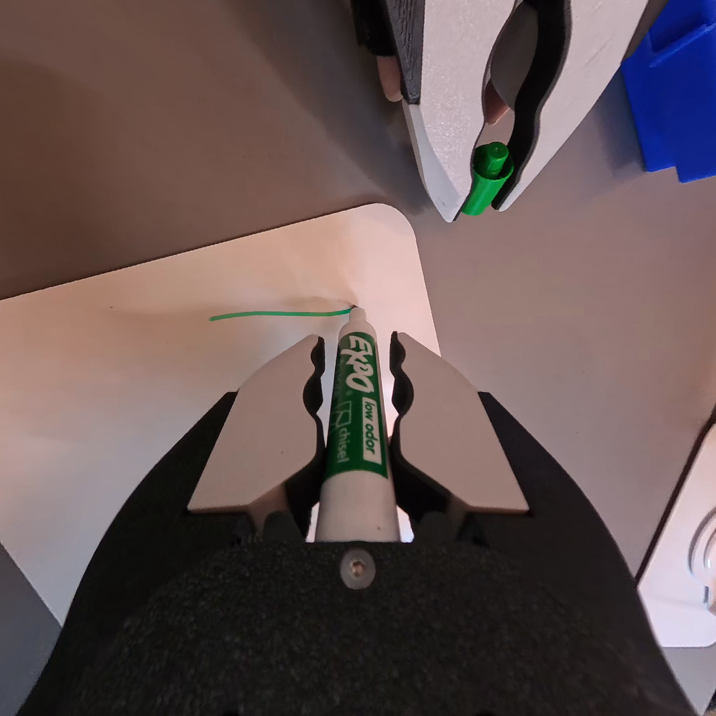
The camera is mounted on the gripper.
Compute the depth of pixel 501,278 in camera coordinates. I need it in mm. Answer in JSON.
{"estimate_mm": 180}

What is the Euclidean distance between pixel 91,530 and pixel 60,132 in mm? Answer in JSON.
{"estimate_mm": 175}

Tell me the distance from the camera to pixel 3,63. I need it in mm. Answer in JSON.
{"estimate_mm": 112}

What's the camera depth reading for pixel 237,47 in mm? Answer in JSON.
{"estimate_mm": 129}

What's the camera's distance to pixel 355,18 in mm? Answer in JSON.
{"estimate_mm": 104}

